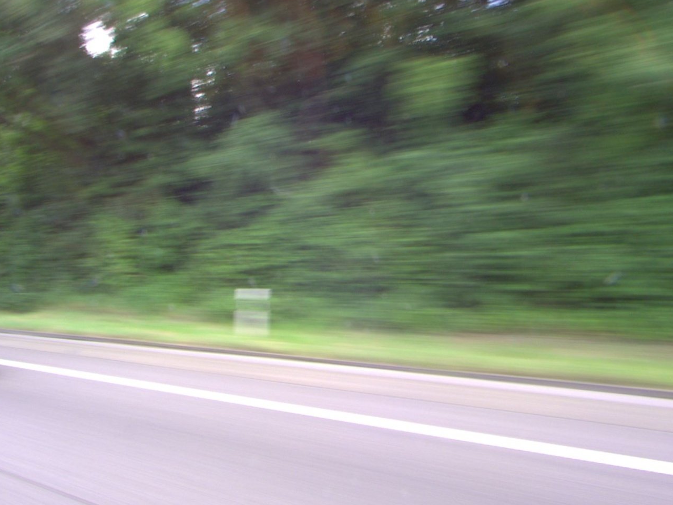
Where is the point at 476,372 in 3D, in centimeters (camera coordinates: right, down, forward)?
(216, 178, 792)

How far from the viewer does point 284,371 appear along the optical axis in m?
8.37

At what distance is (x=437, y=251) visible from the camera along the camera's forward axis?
37.1 ft

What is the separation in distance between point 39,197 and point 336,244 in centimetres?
1612

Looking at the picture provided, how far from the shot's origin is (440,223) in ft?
37.5

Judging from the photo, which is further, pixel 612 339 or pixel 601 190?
pixel 601 190

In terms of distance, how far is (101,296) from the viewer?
1723 centimetres

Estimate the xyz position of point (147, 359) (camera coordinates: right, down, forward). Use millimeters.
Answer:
(-3558, 1936, 9598)

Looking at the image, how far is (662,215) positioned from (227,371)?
26.2 ft

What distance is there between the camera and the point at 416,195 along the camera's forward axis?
42.9 ft

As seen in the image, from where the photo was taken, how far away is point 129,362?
9203 millimetres

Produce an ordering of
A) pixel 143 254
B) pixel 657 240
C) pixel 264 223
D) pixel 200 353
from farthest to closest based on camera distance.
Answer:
pixel 143 254, pixel 264 223, pixel 200 353, pixel 657 240

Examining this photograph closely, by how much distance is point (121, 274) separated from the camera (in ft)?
57.2

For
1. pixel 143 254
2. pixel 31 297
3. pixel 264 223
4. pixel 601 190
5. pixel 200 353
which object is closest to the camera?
pixel 200 353

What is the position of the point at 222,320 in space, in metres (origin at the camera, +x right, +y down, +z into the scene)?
(-3.07, 1.76, 13.75)

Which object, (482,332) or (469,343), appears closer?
(469,343)

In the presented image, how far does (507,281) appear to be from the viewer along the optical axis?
12.1 metres

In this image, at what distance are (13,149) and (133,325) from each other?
15152 mm

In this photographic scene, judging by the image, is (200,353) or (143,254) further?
(143,254)

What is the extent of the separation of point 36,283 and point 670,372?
20660 mm

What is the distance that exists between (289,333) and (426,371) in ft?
12.9

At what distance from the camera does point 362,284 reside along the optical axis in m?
12.2

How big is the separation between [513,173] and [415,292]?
121 inches
